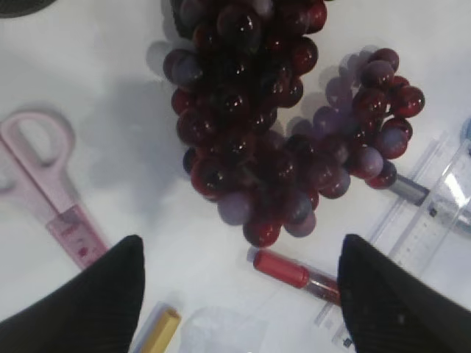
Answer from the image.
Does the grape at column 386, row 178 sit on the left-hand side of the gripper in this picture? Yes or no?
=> no
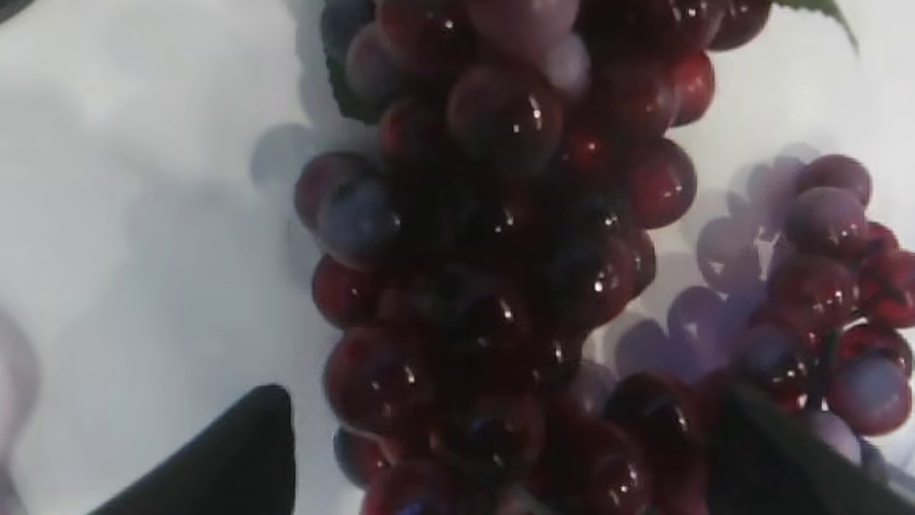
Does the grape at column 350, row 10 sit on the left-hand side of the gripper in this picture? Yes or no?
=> yes
